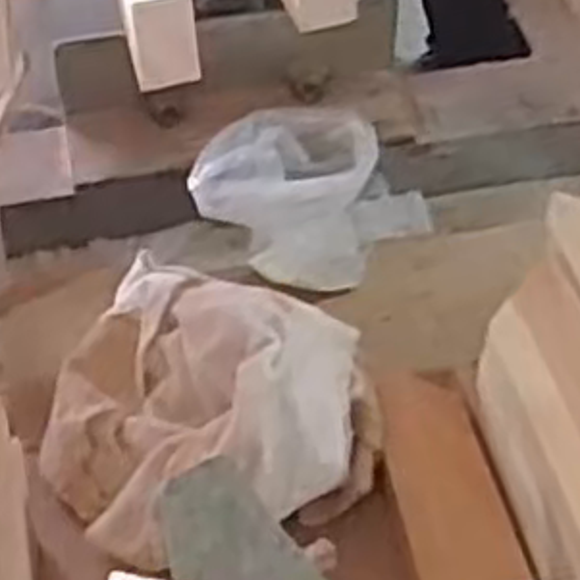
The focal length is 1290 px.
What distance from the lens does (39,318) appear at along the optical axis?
0.859 meters

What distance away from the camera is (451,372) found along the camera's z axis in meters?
0.797

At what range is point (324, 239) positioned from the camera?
0.852 meters

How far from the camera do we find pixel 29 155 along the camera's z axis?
3.082 feet

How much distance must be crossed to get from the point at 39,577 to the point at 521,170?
433mm

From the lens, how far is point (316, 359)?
2.378ft

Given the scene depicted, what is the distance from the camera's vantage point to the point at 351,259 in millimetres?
864

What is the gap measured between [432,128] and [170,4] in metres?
0.373

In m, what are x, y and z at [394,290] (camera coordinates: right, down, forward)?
(0.068, 0.000, 0.871)

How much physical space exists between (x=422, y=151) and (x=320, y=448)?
29.7cm

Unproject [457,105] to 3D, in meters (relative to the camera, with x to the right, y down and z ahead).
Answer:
(0.117, -0.131, 0.937)

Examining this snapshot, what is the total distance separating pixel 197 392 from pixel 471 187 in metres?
0.299

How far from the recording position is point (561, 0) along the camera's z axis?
99.2 cm

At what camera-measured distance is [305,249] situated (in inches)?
33.50

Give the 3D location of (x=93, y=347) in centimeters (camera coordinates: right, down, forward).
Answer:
(-11.9, 3.5, 77.9)

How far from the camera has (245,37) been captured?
0.898m

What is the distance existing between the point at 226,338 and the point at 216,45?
11.01 inches
